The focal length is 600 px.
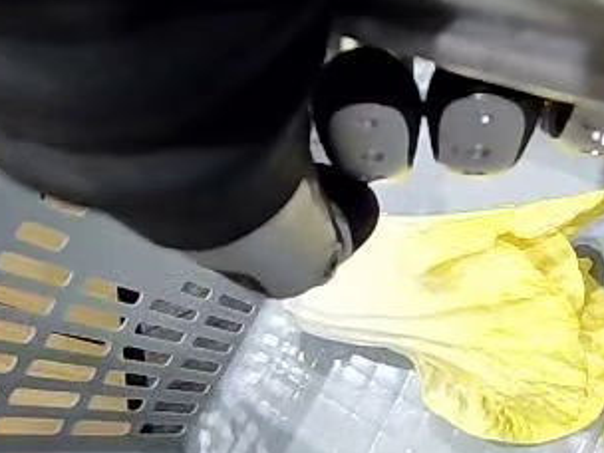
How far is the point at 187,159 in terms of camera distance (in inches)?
2.51

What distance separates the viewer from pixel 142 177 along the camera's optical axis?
2.54 inches

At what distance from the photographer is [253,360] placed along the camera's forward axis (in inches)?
15.06

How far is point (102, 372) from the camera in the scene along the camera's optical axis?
0.328 m

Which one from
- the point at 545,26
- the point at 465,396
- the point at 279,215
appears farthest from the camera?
the point at 465,396

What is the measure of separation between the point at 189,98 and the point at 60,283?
259mm

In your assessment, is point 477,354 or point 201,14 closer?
point 201,14

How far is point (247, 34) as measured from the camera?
0.180 feet

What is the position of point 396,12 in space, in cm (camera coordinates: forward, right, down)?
(5.7, 0.9, -2.1)

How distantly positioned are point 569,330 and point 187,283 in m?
0.207

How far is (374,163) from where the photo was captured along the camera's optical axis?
10.3cm

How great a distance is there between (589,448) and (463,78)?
11.18 inches

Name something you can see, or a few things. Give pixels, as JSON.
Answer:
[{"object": "yellow leaf", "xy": [519, 334]}]

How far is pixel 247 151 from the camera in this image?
0.067m

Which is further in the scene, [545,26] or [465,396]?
[465,396]

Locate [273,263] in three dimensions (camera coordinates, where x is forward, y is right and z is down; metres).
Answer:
(0.094, -0.004, 0.006)

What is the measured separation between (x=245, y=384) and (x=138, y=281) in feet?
0.334

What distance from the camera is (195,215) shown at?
0.073m
